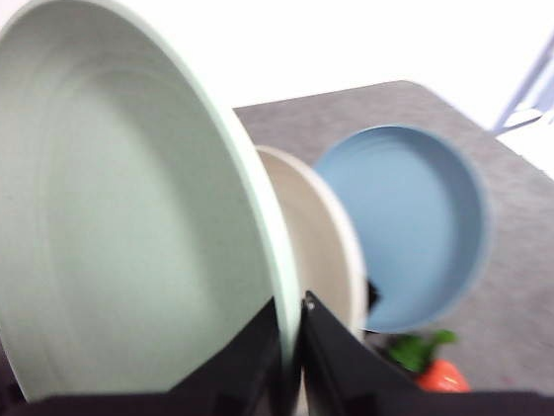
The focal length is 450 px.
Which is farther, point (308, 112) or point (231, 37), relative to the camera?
point (308, 112)

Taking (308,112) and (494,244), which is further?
(308,112)

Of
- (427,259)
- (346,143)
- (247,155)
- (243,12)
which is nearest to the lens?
(247,155)

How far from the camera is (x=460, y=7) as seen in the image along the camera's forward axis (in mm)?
924

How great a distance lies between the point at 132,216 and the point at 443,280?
0.316 m

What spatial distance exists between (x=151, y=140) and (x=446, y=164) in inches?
12.58

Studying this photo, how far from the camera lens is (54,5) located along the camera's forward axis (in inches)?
5.74

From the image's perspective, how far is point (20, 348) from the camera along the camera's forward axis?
0.717 feet

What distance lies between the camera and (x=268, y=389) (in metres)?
0.090

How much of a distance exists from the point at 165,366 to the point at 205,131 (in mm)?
103

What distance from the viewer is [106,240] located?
0.194 metres

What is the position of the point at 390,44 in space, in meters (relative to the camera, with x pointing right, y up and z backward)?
(0.220, 0.316, -0.870)

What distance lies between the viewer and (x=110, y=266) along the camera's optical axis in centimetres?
19.6

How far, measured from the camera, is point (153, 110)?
157mm

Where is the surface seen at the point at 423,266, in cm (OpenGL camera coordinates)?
(14.0, -5.6, -42.5)

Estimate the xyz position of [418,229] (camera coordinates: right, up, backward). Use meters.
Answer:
(0.138, -0.021, -0.433)

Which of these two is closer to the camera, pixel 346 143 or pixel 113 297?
pixel 113 297

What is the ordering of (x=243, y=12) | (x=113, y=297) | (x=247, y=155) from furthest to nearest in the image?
(x=243, y=12)
(x=113, y=297)
(x=247, y=155)

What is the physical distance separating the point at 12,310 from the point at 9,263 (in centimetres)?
2.3

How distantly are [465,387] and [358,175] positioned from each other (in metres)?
0.234

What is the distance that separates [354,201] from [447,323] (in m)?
0.184

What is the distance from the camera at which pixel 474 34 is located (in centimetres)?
103.0

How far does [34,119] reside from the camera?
0.192 meters
